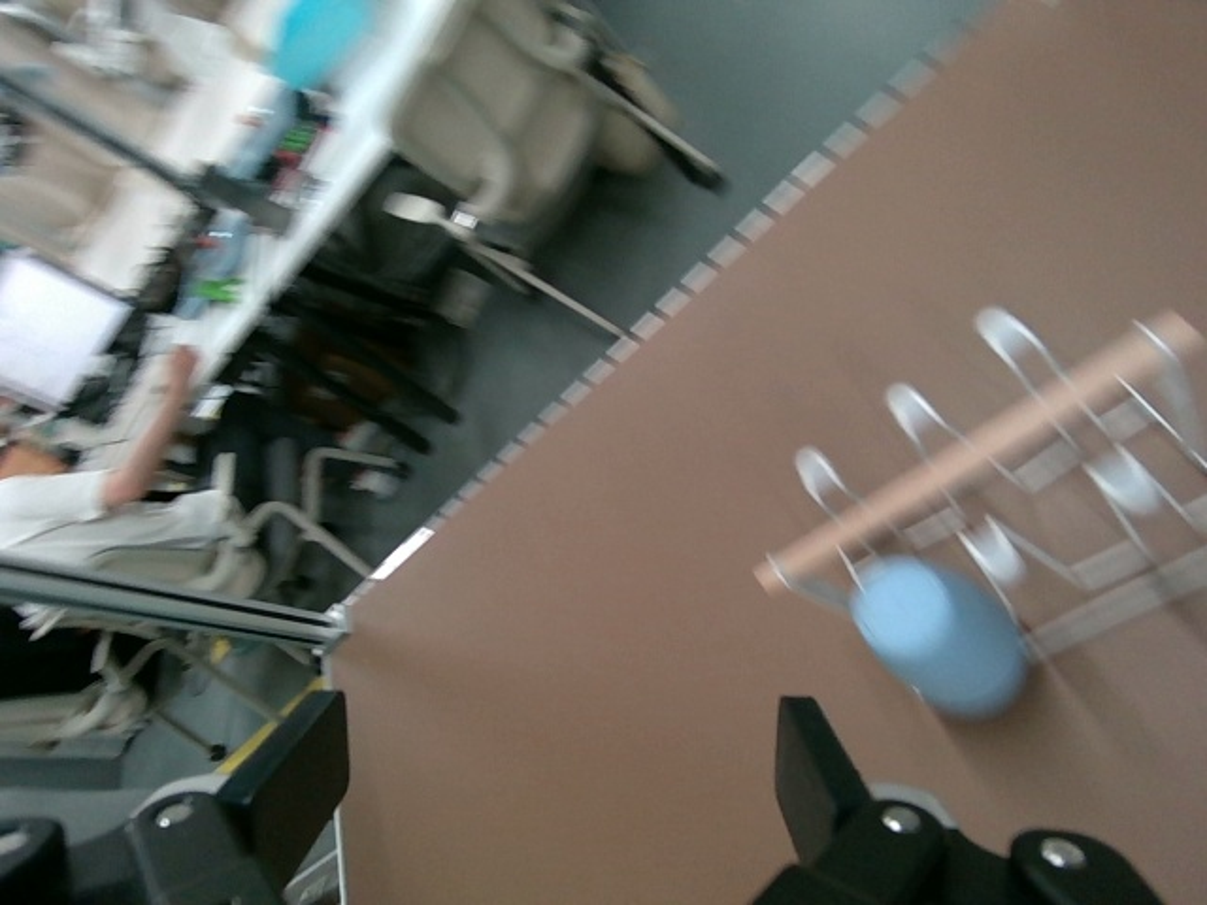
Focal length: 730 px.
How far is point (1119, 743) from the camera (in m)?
0.44
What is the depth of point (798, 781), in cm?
13.3
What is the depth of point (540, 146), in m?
1.58
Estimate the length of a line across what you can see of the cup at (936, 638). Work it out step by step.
Actual size: about 6.9 cm
Endpoints: (902, 678), (980, 589)
Apparent size = sqrt((980 - 902)^2 + (678 - 589)^2) = 118 px
